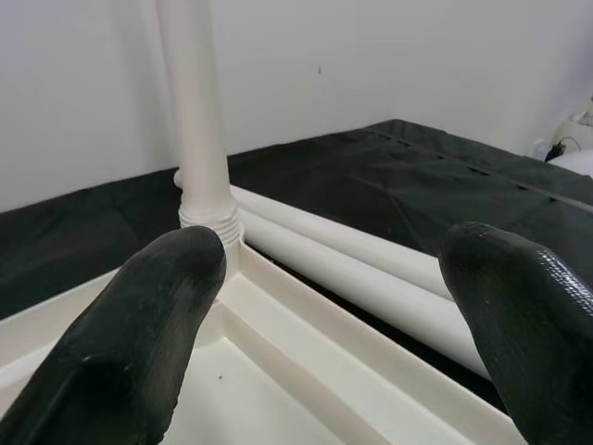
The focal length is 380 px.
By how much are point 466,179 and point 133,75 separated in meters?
0.406

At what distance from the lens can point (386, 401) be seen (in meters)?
0.219

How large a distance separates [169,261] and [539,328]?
6.9cm

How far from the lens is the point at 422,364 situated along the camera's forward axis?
0.207 m

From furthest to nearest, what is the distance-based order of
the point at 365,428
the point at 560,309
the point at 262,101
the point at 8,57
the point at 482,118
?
the point at 482,118, the point at 262,101, the point at 8,57, the point at 365,428, the point at 560,309

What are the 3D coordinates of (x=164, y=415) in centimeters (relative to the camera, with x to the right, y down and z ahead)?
(-2.6, 3.6, 6.9)

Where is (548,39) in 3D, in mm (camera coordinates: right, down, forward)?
(564, -418, 850)

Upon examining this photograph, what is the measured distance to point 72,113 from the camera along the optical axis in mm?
351

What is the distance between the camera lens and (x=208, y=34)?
219mm

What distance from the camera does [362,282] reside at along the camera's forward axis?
27.8 centimetres

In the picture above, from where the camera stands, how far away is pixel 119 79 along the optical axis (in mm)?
368

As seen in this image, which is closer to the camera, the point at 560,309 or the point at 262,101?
the point at 560,309

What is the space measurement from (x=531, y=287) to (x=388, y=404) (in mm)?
178

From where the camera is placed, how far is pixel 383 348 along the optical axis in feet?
0.745

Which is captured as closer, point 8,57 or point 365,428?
point 365,428

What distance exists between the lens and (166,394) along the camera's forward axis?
0.069 meters

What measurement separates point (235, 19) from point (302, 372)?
1.255 ft

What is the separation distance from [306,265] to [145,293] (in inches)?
9.62

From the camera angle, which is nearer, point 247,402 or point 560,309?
point 560,309

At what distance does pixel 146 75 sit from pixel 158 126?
0.053 meters

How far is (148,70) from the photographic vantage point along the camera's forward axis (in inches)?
15.02

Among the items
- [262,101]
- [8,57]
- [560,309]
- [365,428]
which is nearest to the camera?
[560,309]

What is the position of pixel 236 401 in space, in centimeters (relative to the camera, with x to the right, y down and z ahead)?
(-4.0, 10.9, 22.8)
